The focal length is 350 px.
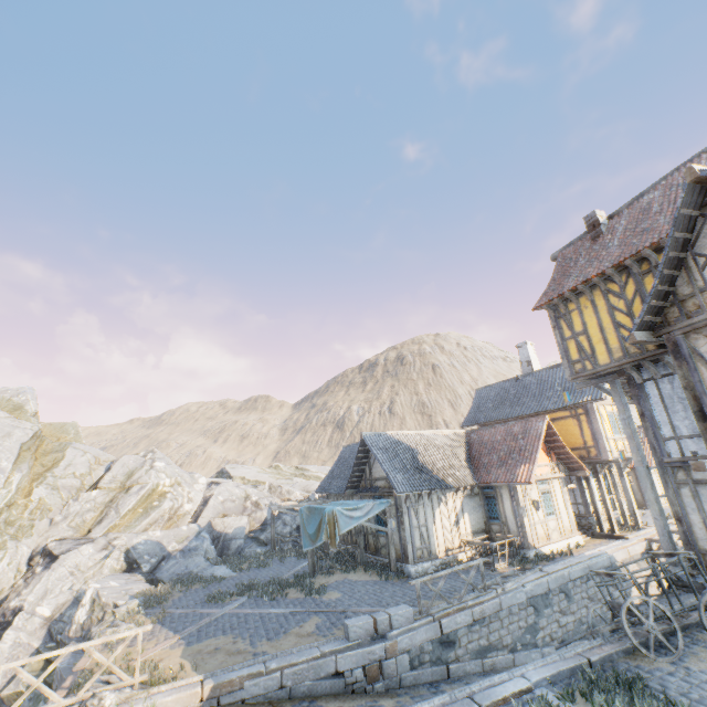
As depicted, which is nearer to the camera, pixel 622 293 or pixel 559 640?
pixel 622 293

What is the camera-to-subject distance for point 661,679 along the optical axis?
7.12 metres

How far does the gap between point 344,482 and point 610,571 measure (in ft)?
49.9

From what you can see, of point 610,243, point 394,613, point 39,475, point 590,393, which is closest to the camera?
point 394,613

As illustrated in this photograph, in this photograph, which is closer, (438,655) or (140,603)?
(438,655)

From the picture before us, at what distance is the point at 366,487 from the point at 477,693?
1264 centimetres

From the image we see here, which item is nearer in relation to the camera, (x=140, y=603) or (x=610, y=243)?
(x=610, y=243)

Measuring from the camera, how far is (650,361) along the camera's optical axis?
1093 centimetres

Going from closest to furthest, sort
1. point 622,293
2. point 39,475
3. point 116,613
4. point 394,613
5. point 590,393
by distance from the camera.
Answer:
point 394,613 < point 622,293 < point 116,613 < point 590,393 < point 39,475

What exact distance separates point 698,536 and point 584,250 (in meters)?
9.88

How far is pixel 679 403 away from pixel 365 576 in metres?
13.7

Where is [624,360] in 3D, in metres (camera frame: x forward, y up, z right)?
(11.07, -0.22, 8.49)

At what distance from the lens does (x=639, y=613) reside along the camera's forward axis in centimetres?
820

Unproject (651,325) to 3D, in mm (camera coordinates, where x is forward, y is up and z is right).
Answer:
(8820, 703, 7428)

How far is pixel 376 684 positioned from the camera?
9.26 m

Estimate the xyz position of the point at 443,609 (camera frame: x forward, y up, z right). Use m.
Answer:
(11.13, -8.05, 2.84)

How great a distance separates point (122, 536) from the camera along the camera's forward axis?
20.4m

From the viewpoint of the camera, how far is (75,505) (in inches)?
874

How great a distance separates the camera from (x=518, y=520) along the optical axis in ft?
55.3

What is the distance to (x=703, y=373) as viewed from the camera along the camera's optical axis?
7.91m

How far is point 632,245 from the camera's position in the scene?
11008 millimetres

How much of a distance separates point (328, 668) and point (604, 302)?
13586 mm

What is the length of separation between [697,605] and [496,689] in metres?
5.36
